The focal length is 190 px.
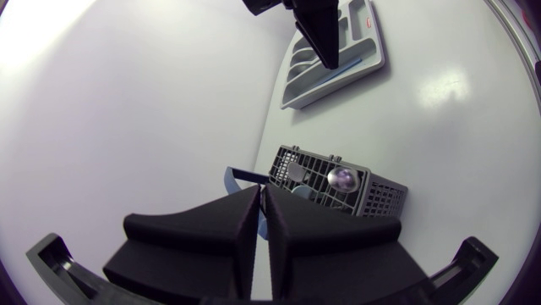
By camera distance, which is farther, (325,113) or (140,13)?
(140,13)

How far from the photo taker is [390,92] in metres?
0.29

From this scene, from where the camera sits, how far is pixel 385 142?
0.28 meters

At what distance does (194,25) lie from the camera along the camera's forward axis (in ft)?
2.60

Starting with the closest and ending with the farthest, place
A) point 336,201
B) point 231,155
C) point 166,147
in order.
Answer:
point 336,201 → point 166,147 → point 231,155

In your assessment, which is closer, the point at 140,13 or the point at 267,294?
the point at 267,294

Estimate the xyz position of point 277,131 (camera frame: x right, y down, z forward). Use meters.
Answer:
(0.055, -0.023, 0.696)

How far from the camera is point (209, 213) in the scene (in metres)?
0.06

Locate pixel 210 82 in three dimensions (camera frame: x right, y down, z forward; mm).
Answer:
(-224, -240, 787)

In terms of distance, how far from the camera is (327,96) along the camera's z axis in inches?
18.74

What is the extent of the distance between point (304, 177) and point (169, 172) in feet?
1.90

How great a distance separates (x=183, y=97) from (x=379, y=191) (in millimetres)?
745

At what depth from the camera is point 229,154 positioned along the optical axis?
771 millimetres

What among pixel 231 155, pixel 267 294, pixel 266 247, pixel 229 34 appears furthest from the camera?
pixel 229 34

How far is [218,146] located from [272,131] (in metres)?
0.23

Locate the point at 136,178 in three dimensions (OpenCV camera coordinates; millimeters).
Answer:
(-475, 151, 599)

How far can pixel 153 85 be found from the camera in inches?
26.73

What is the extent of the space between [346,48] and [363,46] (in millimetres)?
43

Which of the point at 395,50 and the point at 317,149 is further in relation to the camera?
the point at 317,149

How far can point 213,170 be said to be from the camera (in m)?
0.73

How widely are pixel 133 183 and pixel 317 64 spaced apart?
0.74 meters

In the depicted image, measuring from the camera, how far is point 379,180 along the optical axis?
17.6 centimetres

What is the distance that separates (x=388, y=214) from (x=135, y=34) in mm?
1065
